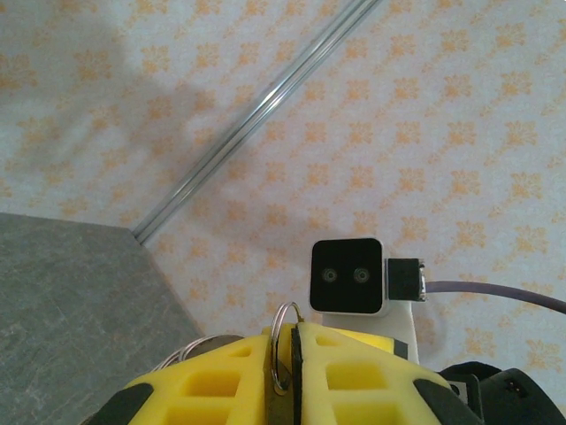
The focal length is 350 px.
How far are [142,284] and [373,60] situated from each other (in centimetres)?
66.3

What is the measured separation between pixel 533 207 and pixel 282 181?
466 mm

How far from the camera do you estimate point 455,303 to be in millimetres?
617

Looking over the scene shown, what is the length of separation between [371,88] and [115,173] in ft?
1.774

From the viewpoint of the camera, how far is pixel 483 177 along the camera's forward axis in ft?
2.059

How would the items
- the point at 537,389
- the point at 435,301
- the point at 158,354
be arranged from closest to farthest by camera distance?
1. the point at 537,389
2. the point at 158,354
3. the point at 435,301

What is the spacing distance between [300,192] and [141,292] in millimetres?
377

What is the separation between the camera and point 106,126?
0.571m

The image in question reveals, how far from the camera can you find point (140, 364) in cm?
54.3

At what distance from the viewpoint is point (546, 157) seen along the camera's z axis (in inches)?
23.54

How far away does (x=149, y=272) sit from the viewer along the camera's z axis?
0.748m

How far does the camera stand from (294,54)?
74.0 centimetres

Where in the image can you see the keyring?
[283, 329]

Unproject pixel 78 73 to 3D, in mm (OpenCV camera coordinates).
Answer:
(-278, -194, 477)

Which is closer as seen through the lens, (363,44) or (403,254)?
(403,254)

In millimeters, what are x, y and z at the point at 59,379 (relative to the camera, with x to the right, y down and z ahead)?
(-272, 206, 428)

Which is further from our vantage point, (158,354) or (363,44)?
(363,44)

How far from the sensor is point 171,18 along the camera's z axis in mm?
505
